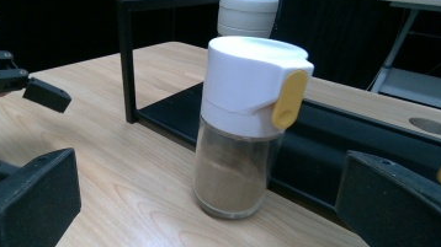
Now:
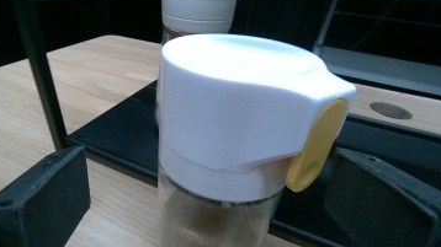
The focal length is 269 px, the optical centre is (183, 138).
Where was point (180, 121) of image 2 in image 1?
[214, 81]
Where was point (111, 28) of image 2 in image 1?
[175, 36]
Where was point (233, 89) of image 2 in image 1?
[243, 61]
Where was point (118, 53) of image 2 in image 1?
[180, 56]
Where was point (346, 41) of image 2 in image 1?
[420, 64]
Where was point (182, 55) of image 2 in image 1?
[221, 45]
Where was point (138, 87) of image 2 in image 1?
[192, 84]
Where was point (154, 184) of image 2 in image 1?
[195, 151]
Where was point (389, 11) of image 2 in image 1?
out of view
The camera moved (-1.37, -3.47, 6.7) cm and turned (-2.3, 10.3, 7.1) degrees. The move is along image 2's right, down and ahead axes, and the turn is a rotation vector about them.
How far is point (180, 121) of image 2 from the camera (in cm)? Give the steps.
Match in image 1: (214, 81)
Lens distortion: small
Without the rotation = (214, 81) rotated by (2.3, -10.3, -7.1) degrees = (158, 69)
Parallax in y = 69 - 121 = -52 px
Pixels from centre = 69 - 138 = -69 px
Depth = (focal length × move down - pixels from centre × move ahead) / parallax = (269 × (-3.47) - (-69) × 6.7) / (-52) = (-933.43 - (-462.3)) / (-52) = -471.13 / (-52) = 9.1 cm
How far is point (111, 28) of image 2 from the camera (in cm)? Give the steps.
Match in image 1: (175, 36)
Lens distortion: small
Without the rotation = (175, 36) rotated by (2.3, -10.3, -7.1) degrees = (111, 25)
Parallax in y = 25 - 28 = -3 px, too small to triangulate
Estimated depth ≈ 140.5 cm
